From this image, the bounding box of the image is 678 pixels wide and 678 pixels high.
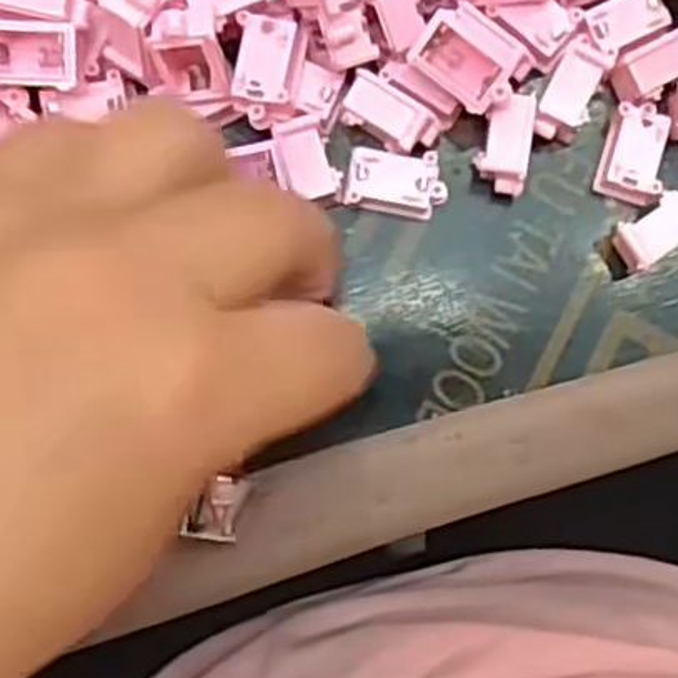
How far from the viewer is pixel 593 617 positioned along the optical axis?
0.36 meters

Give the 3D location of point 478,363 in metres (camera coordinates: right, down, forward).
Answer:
(0.043, 0.008, 0.311)

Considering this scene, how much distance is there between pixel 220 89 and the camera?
0.30 m

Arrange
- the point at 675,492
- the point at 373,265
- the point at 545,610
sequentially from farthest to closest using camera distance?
the point at 675,492 → the point at 545,610 → the point at 373,265

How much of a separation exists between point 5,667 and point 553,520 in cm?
37.9

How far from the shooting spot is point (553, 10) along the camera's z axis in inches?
11.92

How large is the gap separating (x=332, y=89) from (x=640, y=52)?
0.303 ft

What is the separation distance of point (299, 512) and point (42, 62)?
14.7cm

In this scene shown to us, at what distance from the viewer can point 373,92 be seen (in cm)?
30.0

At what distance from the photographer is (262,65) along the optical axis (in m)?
0.29

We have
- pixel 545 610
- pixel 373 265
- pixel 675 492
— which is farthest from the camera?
pixel 675 492

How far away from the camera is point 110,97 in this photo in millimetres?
304

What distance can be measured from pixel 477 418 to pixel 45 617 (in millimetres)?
149

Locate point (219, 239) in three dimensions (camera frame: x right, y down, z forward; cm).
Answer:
(-2.4, -2.1, 21.3)

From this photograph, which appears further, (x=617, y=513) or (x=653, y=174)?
(x=617, y=513)

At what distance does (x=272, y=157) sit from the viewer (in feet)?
0.99

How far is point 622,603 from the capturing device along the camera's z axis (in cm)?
36.9

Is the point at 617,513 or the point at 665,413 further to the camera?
the point at 617,513

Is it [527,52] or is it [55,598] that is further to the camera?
[527,52]

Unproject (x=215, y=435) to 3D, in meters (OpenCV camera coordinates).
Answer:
(-0.023, 0.018, 0.195)

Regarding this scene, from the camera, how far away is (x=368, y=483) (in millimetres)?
303

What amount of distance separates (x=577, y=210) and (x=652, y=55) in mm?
51

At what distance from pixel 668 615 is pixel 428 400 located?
0.441 feet
